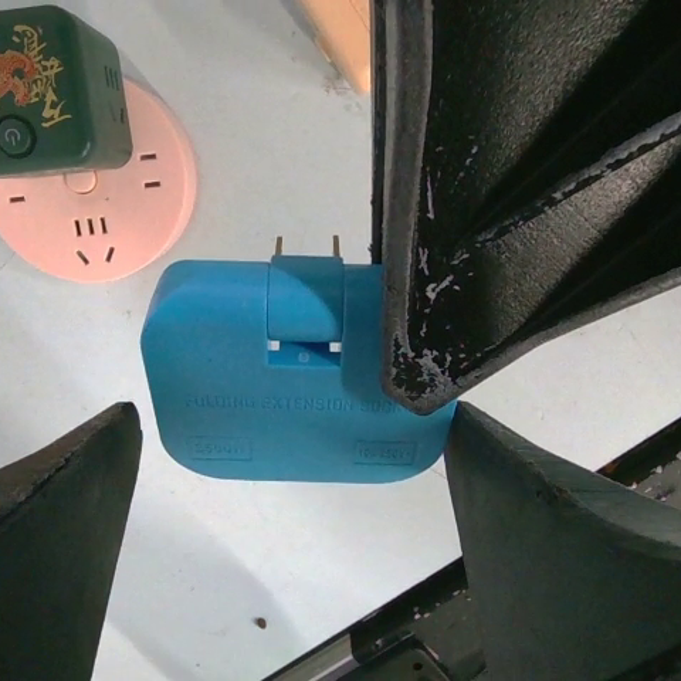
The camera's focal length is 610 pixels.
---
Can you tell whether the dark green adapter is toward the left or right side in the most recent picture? Left
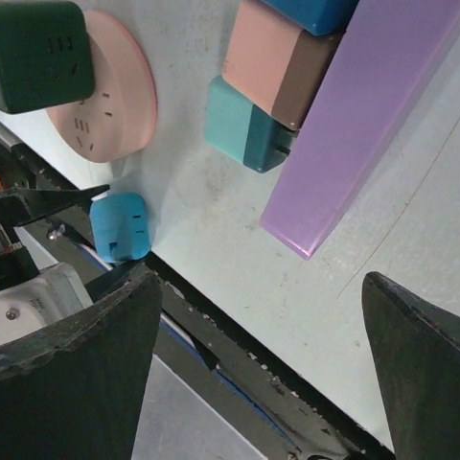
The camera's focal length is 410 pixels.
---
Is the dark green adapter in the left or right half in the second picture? Left
